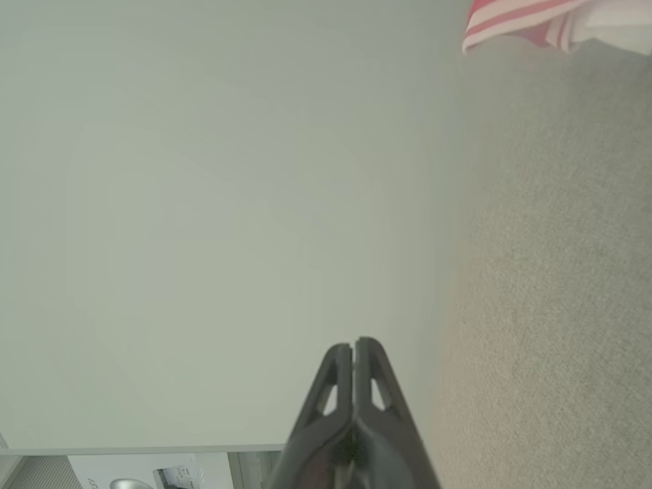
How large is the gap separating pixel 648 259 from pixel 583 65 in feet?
0.341

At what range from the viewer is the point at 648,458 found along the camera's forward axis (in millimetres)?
164

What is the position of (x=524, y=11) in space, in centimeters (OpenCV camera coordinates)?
(7.9, -9.2, 17.9)

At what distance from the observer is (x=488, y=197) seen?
33.6cm

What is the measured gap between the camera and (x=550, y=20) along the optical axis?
6.84 inches

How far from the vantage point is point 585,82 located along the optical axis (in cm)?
21.4

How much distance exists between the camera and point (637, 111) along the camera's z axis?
177 mm

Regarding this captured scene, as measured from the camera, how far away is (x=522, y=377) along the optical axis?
0.265 m

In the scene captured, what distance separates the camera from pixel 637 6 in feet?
0.448

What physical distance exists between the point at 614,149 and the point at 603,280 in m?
0.058

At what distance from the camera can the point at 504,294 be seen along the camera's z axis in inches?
11.78

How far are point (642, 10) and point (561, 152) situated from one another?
0.337 feet

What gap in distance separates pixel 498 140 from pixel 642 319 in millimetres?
183

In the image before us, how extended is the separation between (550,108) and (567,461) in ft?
0.620

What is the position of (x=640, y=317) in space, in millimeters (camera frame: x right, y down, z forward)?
(126, 29, 171)

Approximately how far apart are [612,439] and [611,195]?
4.24 inches

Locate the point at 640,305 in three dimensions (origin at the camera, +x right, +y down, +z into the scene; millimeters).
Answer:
(126, 24, 171)

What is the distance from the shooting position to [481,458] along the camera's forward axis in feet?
1.059
